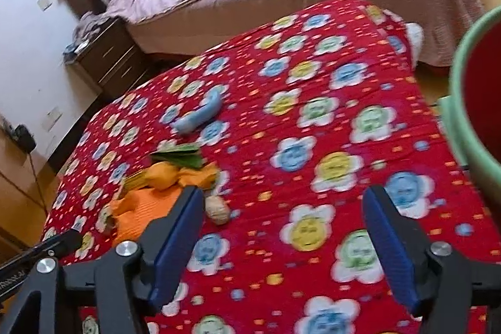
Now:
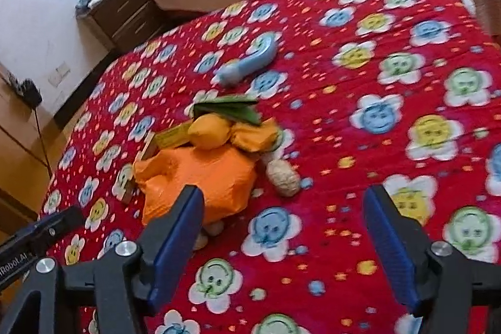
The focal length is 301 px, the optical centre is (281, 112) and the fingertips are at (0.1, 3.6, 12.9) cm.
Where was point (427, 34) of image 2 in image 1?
[346, 76]
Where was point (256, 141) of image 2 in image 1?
[195, 182]
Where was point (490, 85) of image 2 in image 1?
[393, 120]
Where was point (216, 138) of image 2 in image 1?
[165, 181]
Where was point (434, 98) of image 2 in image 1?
[342, 136]
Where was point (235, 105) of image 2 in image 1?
[181, 154]
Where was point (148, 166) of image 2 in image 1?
[120, 204]
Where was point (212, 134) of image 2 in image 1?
[161, 178]
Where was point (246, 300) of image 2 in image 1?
[189, 305]
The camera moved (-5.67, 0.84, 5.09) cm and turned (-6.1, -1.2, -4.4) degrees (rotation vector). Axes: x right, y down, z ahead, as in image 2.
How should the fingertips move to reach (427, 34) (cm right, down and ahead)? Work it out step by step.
Same point in image 1: (346, 76)
Lens distortion: too large to triangulate
Depth ≈ 24.3 cm
Right of the camera ≈ 13.2 cm
Down from the camera ≈ -7.1 cm
Offset = (right, down, depth) - fingertips = (13.2, -7.1, 24.3) - (0.1, 3.6, 12.9) = (13.1, -10.7, 11.4) cm
Is that point where the fingertips would close? no
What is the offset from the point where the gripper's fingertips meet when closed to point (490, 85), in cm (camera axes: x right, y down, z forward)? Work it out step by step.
Same point in image 1: (393, 120)
Lens distortion: too large to triangulate
Depth ≈ 18.4 cm
Right of the camera ≈ 15.5 cm
Down from the camera ≈ -2.0 cm
Offset = (right, down, depth) - fingertips = (15.5, -2.0, 18.4) - (0.1, 3.6, 12.9) = (15.4, -5.6, 5.5) cm
Is that point where the fingertips would close? no
